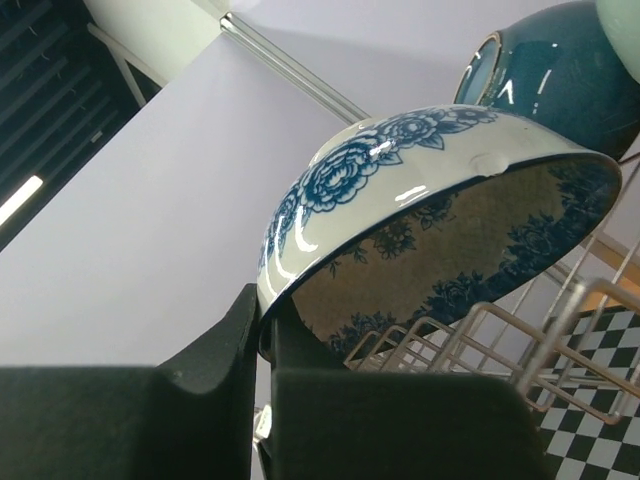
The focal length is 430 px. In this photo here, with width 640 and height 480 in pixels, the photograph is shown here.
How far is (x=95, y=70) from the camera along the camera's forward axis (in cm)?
220.5

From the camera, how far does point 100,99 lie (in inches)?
92.88

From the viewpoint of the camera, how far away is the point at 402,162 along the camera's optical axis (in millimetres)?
107

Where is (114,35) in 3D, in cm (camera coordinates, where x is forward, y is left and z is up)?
(183.2, 91.6, 91.2)

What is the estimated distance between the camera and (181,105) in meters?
0.864

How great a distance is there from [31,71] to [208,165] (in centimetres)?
168.9

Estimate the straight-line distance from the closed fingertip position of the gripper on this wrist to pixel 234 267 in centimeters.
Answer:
70.7

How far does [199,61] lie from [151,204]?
1.052 feet

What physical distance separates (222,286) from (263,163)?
0.860ft

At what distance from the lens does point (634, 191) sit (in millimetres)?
630

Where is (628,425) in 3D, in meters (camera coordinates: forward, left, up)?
(0.540, -0.366, -0.221)

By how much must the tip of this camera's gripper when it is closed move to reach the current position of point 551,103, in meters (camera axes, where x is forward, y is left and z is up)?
(0.077, -0.134, 0.088)

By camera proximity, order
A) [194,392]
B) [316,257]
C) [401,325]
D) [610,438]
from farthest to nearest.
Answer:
[610,438] > [401,325] > [316,257] > [194,392]

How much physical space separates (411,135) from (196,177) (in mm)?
791

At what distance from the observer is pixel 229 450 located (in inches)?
2.30

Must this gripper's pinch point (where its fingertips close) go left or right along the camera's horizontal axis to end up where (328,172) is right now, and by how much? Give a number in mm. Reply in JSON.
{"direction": "right", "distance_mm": 20}

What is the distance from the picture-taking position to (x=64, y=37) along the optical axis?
191.1cm

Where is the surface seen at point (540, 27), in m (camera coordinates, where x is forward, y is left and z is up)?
(0.231, -0.114, 0.111)

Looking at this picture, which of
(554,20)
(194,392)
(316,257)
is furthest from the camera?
(554,20)

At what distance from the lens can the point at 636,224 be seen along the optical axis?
0.674m

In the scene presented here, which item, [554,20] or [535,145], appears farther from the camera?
[554,20]

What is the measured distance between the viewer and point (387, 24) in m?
0.742

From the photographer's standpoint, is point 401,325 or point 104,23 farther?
point 104,23

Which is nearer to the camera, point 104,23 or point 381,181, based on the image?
point 381,181

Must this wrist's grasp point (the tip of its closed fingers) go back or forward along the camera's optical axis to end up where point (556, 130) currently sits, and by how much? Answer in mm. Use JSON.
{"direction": "forward", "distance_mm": 78}

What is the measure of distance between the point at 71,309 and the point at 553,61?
840 mm

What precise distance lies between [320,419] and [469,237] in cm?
16.8
